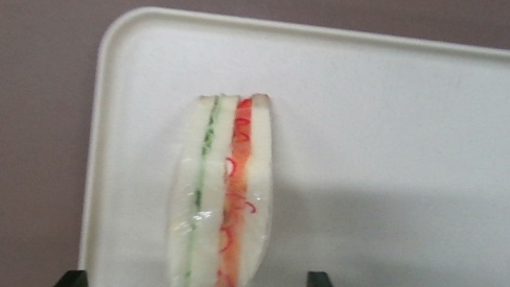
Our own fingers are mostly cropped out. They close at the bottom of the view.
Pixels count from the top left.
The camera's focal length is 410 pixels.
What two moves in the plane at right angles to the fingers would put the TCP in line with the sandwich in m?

right 0.005 / up 0.011

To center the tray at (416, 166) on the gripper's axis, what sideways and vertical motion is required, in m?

right 0.134 / up 0.025

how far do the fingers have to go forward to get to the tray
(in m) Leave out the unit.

0.105

